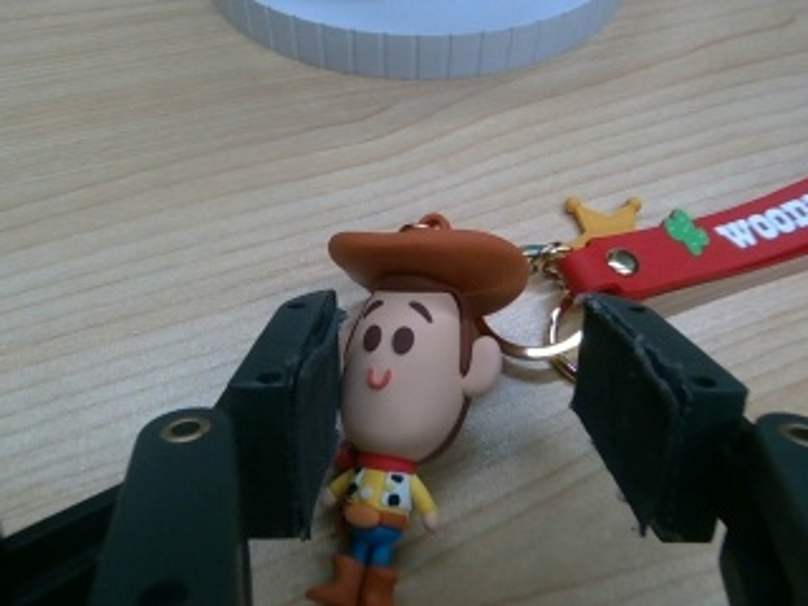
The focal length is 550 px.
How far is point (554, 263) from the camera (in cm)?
13.4
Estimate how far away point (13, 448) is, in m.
0.11
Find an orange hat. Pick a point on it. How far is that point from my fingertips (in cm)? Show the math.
Where the fingertips would meet: pixel (453, 339), depth ≈ 11.4 cm
Orange hat: pixel (468, 258), depth ≈ 8.6 cm
Ahead = object depth - fingertip depth = 8.6 - 11.4 = -2.8 cm
Right of the fingertips ≈ 0.0 cm
Down from the fingertips ≈ -1.4 cm
Straight-line distance = √(ahead² + right² + down²) = √((-2.8)² + 0.0² + (-1.4)²) = 3.1 cm
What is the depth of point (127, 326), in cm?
12.8
